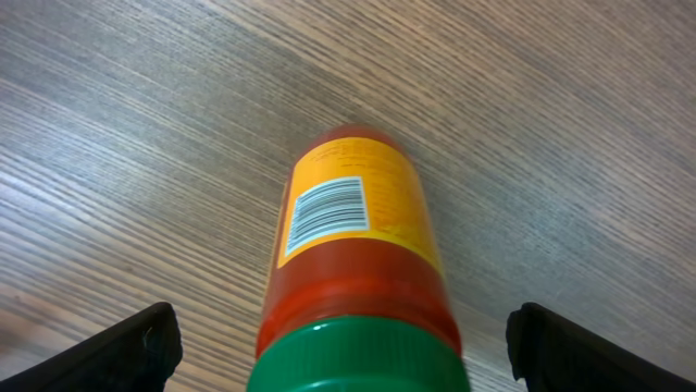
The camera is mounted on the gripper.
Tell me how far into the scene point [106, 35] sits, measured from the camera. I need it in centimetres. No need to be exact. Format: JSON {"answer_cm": 17}
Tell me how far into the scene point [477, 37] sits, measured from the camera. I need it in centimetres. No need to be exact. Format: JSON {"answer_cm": 17}
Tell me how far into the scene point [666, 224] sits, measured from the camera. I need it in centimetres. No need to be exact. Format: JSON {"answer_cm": 21}
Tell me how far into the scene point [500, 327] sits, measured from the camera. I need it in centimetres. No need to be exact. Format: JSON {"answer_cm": 24}
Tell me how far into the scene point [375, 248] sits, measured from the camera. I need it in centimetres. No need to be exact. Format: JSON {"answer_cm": 8}
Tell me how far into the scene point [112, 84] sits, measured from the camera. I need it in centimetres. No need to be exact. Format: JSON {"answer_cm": 18}
